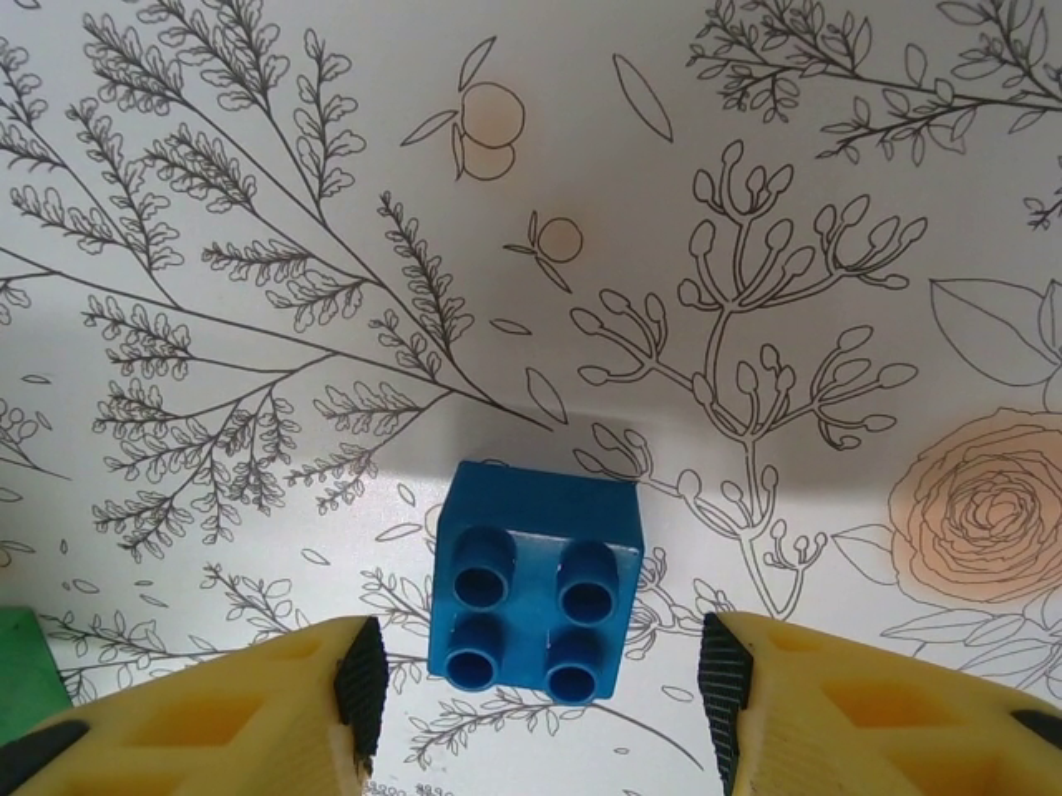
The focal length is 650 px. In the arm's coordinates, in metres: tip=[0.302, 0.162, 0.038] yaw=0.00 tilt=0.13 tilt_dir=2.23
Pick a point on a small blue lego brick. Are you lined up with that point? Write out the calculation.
Small blue lego brick: at (540, 551)
Where the gripper would land: (547, 601)
Gap right in the picture: about -0.001 m
Gap up in the picture: about 0.009 m
Picture right, in the arm's axes = (cos(yaw), sin(yaw)) = (cos(0.00), sin(0.00)) = (1.000, 0.000)
Picture up, in the arm's axes = (-sin(yaw), cos(yaw)) = (0.000, 1.000)
Move = gap right * picture right + gap up * picture up = -0.001 * (1.000, 0.000) + 0.009 * (0.000, 1.000) = (-0.001, 0.009) m
New position = tip + move = (0.302, 0.162) + (-0.001, 0.009) = (0.301, 0.171) m
Length of the move = sqrt((-0.001)^2 + 0.009^2) = 0.009 m
Lined up (within 0.02 m)? 0.009 < 0.02, so yes
